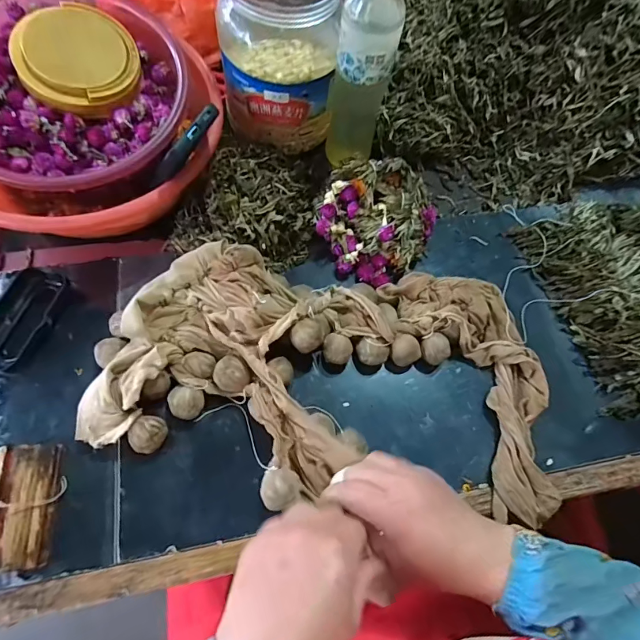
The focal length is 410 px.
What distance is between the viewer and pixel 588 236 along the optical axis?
1.643ft

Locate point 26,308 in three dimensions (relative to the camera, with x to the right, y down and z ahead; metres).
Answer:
(-0.309, -0.012, 0.430)

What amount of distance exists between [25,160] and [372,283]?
382 millimetres

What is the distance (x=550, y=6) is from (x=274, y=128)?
37.1cm

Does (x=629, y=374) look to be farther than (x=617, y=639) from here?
Yes

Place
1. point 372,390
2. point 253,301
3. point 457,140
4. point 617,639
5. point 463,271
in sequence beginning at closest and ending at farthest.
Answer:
point 617,639 < point 253,301 < point 372,390 < point 463,271 < point 457,140

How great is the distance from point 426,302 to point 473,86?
321 millimetres

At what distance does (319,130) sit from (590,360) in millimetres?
424

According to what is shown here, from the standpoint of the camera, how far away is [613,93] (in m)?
0.499

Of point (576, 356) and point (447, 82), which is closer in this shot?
point (576, 356)

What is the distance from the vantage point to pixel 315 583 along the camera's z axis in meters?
0.243

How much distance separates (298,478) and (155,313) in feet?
0.701

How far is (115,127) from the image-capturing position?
1.457 ft

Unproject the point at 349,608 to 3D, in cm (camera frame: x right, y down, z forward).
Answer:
(1.8, 18.0, 25.5)

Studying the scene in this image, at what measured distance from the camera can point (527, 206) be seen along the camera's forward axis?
546 mm

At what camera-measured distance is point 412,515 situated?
1.004 ft

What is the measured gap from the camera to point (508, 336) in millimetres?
437

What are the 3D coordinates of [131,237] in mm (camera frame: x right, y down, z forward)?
(-224, -98, 485)

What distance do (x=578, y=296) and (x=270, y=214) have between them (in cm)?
36.1

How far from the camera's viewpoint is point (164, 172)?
393 mm

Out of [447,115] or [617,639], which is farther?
[447,115]

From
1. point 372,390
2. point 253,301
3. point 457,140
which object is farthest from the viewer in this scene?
point 457,140

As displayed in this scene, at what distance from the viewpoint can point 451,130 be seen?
20.99 inches
